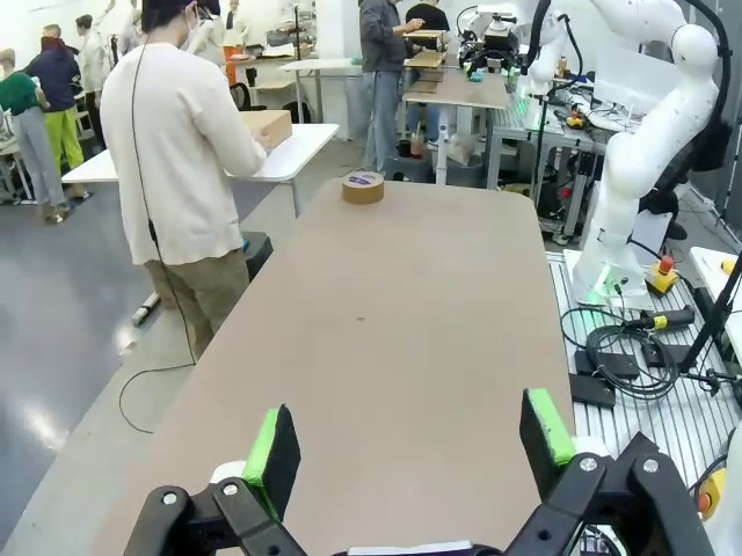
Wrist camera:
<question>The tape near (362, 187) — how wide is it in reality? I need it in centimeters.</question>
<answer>I'd say 10.4 cm.</answer>
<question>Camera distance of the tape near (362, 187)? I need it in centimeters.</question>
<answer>105.1 cm.</answer>
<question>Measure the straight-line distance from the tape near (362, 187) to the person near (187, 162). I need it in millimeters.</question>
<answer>Close to 461 mm.</answer>
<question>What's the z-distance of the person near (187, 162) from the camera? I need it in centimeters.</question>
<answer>Looks like 98.7 cm.</answer>
